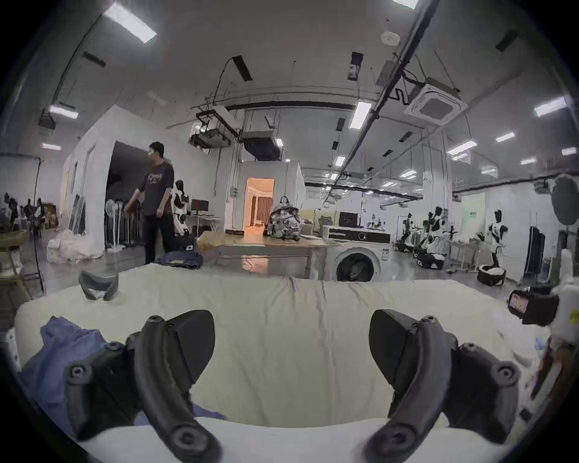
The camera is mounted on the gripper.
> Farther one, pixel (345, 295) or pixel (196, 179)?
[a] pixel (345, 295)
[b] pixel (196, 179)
[b]
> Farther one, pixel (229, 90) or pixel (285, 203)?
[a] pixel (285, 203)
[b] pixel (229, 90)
[b]
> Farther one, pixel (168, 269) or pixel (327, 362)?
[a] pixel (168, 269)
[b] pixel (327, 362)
[a]
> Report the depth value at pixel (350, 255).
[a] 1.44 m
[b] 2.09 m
[a]
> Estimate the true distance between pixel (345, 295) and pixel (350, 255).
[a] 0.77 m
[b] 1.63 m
[a]
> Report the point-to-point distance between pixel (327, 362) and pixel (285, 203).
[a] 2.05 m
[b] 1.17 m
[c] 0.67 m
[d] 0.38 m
[b]
